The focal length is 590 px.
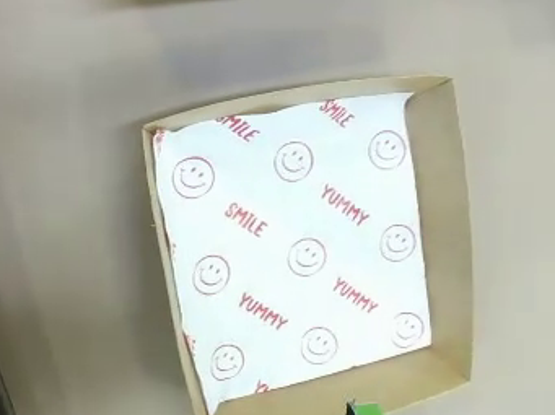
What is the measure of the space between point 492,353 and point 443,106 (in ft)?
0.47

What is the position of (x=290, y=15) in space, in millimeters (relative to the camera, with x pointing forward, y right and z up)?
(246, 7, 83)

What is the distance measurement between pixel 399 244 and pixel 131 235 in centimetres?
12.5

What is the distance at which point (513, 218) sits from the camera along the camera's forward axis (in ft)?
0.96

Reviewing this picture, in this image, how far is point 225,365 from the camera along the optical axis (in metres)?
0.26

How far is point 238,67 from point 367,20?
0.06 meters

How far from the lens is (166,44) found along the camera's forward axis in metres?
0.23

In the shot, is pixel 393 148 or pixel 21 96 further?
pixel 393 148

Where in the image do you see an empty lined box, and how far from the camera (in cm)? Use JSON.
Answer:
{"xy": [305, 251], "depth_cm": 26.5}

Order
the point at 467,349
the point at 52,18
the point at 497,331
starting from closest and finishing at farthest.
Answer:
1. the point at 52,18
2. the point at 467,349
3. the point at 497,331

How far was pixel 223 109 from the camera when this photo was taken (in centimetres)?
22.3

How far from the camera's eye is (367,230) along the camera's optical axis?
271 mm

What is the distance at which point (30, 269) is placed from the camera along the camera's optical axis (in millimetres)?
235

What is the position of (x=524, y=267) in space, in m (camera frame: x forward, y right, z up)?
(0.299, 0.135, -0.031)

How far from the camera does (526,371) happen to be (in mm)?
313

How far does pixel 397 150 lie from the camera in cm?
26.9

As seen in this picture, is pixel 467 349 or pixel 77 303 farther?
pixel 467 349

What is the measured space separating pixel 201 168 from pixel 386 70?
0.10m
